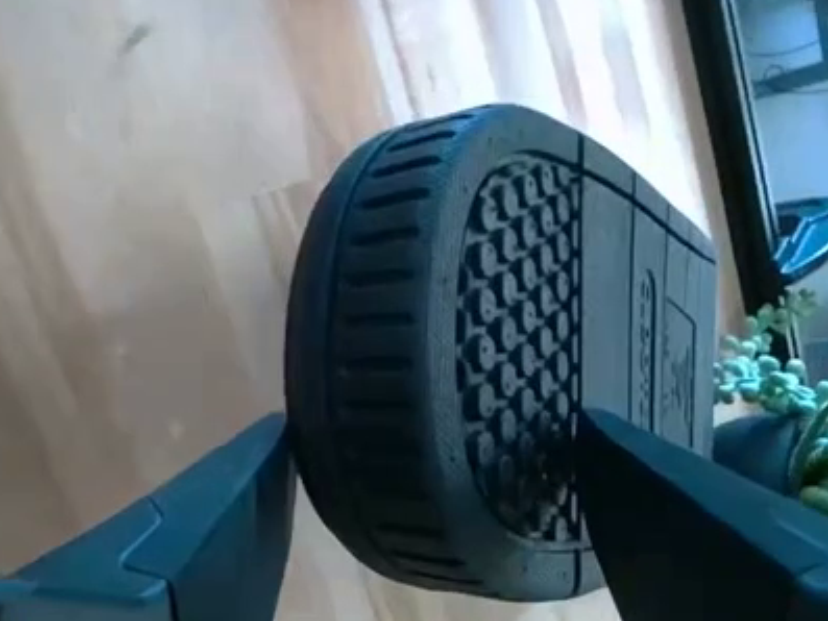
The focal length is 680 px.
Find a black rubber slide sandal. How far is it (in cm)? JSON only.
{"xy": [505, 282], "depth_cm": 9.9}
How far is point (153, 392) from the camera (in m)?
0.163
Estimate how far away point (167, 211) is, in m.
0.167
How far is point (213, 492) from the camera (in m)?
0.074
